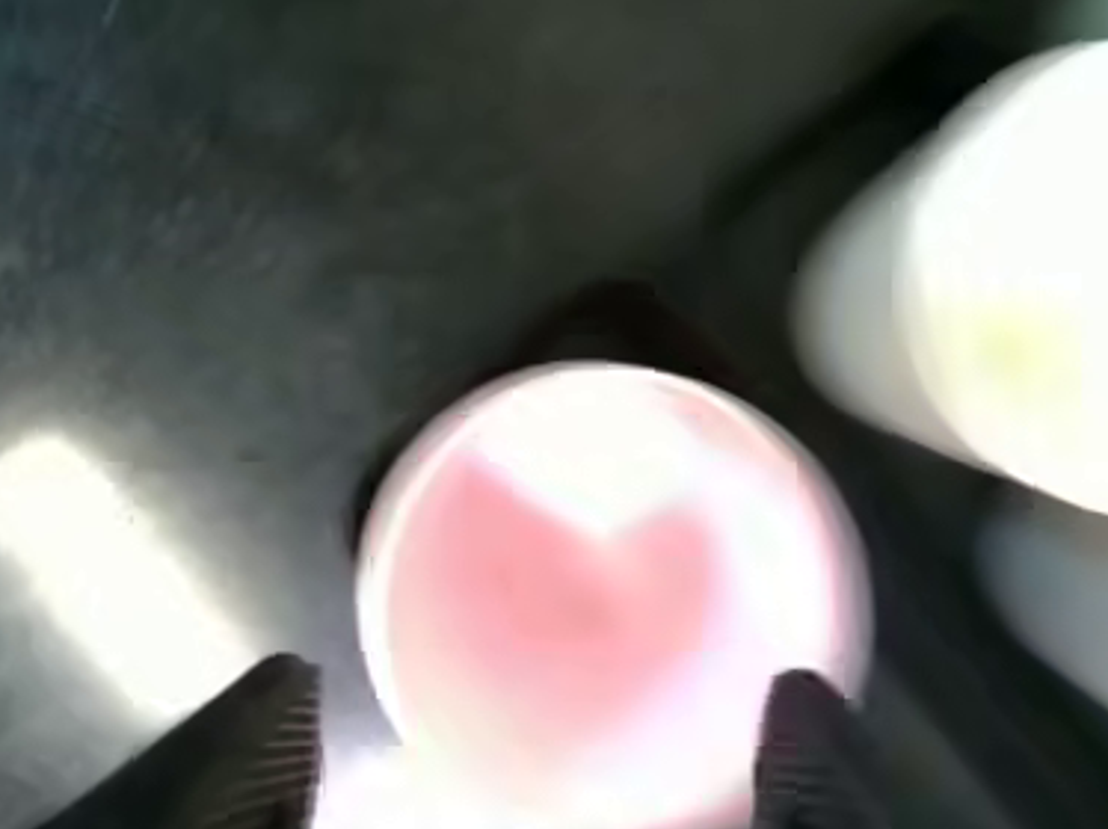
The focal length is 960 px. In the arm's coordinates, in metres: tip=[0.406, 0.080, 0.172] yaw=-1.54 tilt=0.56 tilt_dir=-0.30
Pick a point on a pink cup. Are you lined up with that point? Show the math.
Pink cup: at (608, 575)
Spot straight below the gripper: (442, 669)
Offset right in the picture ≈ 0.029 m
Offset up in the picture ≈ 0.015 m
Picture right, in the arm's axes = (cos(yaw), sin(yaw)) = (cos(-1.54), sin(-1.54)) = (0.031, -1.000)
Picture up, in the arm's axes = (-sin(yaw), cos(yaw)) = (1.000, 0.031)
Move = offset right × picture right + offset up × picture up = 0.029 × (0.031, -1.000) + 0.015 × (1.000, 0.031) = (0.016, -0.029) m
Target = tip + move = (0.406, 0.080) + (0.016, -0.029) = (0.422, 0.051) m
Length of the move = √(0.016² + (-0.029)²) = 0.033 m
Lined up (within 0.02 m)? 0.033 ≥ 0.02, so no
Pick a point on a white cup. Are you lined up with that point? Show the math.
White cup: at (1100, 291)
Spot straight below the gripper: (442, 669)
Offset right in the picture ≈ 0.100 m
Offset up in the picture ≈ 0.062 m
Picture right, in the arm's axes = (cos(yaw), sin(yaw)) = (cos(-1.54), sin(-1.54)) = (0.031, -1.000)
Picture up, in the arm's axes = (-sin(yaw), cos(yaw)) = (1.000, 0.031)
Move = offset right × picture right + offset up × picture up = 0.100 × (0.031, -1.000) + 0.062 × (1.000, 0.031) = (0.065, -0.098) m
Target = tip + move = (0.406, 0.080) + (0.065, -0.098) = (0.471, -0.018) m
Length of the move = √(0.065² + (-0.098)²) = 0.118 m
Lined up (within 0.02 m)? 0.118 ≥ 0.02, so no
